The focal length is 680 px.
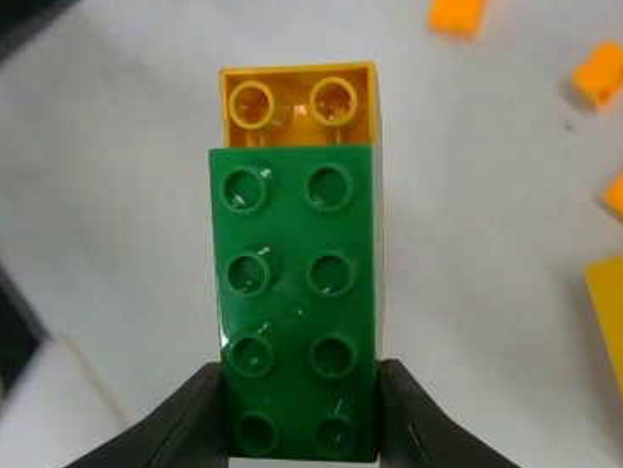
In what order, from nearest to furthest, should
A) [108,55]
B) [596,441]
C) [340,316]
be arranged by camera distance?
[340,316]
[596,441]
[108,55]

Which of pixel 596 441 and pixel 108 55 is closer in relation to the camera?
pixel 596 441

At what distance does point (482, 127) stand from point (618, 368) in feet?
0.316

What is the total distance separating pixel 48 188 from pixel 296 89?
0.239m

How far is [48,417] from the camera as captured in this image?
0.320 meters

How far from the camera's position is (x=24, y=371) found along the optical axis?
0.330 metres

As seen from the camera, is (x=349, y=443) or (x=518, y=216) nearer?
(x=349, y=443)

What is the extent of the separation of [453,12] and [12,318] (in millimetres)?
250

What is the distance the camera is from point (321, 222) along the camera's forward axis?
0.127 m

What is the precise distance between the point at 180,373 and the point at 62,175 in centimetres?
12.1

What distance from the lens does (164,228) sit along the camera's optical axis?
0.299 m

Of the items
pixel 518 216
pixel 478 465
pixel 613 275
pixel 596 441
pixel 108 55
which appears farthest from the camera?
pixel 108 55

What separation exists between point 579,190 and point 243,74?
0.128 metres

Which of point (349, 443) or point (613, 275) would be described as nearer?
point (349, 443)

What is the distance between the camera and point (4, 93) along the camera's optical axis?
36.6 cm

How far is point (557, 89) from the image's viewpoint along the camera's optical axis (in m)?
0.223

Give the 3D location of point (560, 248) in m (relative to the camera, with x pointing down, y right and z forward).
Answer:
(0.005, 0.081, 0.216)

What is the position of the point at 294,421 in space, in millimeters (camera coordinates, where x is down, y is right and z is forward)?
(37, -3, 131)

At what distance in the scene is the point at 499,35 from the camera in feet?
0.772

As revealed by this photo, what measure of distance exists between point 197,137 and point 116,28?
7.7 cm

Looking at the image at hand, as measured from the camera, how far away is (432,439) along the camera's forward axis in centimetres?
9.4

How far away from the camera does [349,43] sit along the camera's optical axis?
0.868ft

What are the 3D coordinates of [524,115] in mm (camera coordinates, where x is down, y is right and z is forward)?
(-40, 72, 228)
